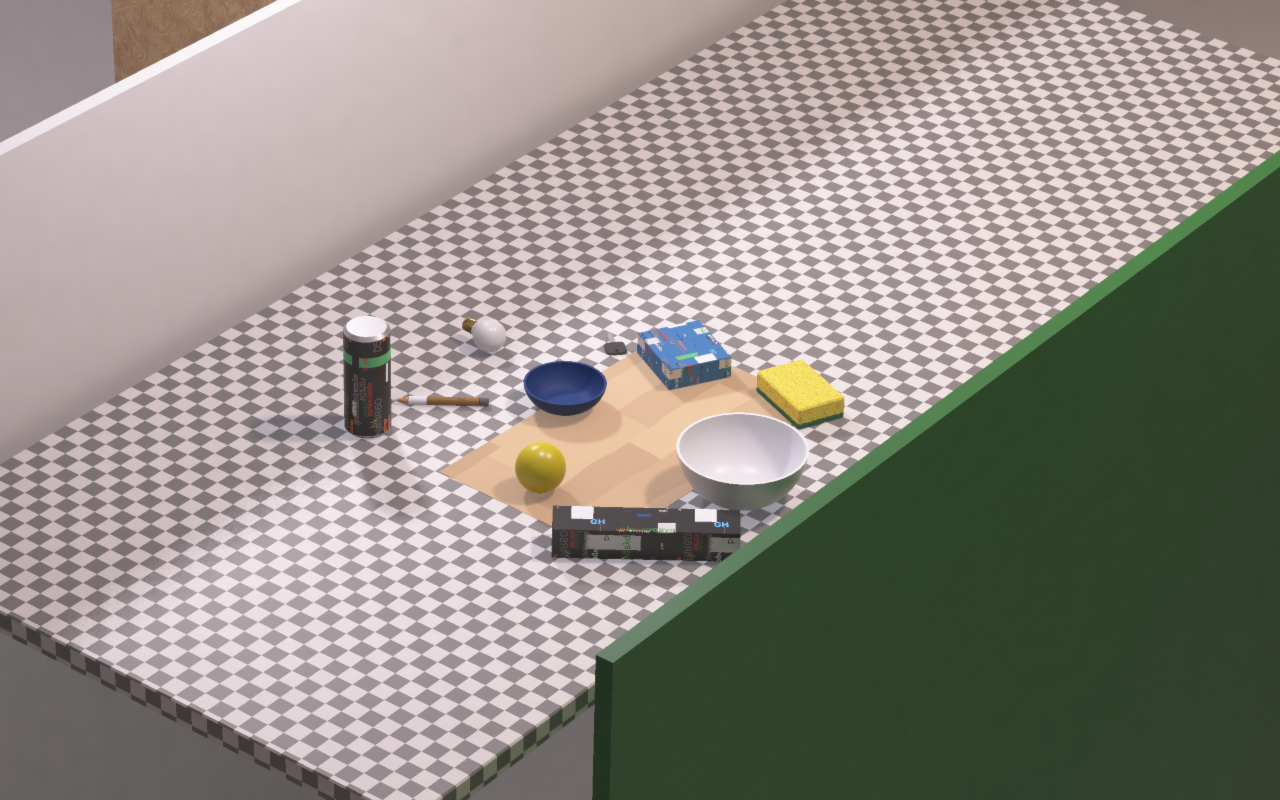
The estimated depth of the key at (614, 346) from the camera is 15.5 feet.
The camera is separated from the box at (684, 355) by 15.3 feet.
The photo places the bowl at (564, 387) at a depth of 15.2 feet.
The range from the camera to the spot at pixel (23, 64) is 23.9 feet.
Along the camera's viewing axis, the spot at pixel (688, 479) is 14.5 feet out.
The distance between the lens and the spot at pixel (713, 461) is 14.8 feet.
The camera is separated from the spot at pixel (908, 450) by 13.1 feet.
